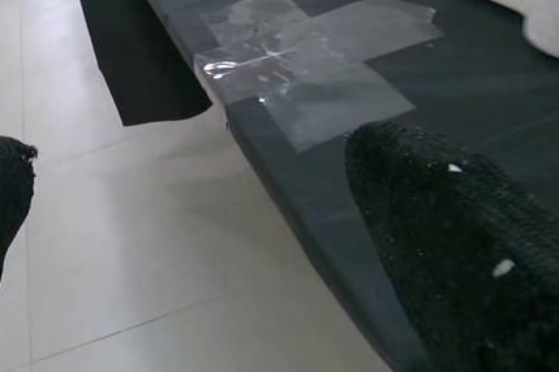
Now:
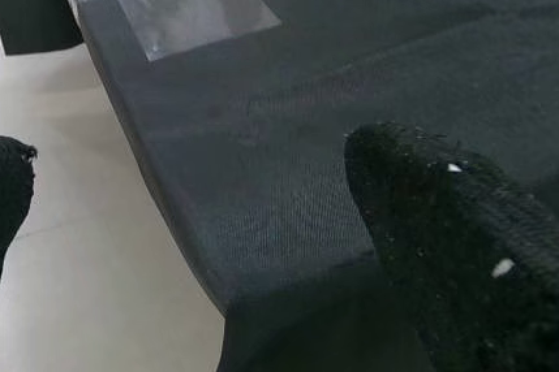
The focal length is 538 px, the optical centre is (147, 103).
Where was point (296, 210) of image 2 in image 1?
hidden
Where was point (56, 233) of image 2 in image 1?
[190, 314]
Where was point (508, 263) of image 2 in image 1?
on the gripper
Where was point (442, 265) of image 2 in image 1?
on the gripper
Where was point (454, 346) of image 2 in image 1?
on the gripper
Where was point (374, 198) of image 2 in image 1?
on the gripper
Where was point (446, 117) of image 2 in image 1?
out of view
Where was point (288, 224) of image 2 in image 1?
hidden
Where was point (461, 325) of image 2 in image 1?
on the gripper
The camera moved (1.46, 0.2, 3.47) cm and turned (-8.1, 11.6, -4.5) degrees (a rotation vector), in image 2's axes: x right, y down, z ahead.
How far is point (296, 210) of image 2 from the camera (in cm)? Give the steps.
Same point in image 1: hidden, so can't triangulate
Estimated depth: about 15.5 cm
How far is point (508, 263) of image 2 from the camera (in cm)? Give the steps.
Same point in image 1: it moves with the camera, so can't triangulate
Estimated depth: about 6.1 cm
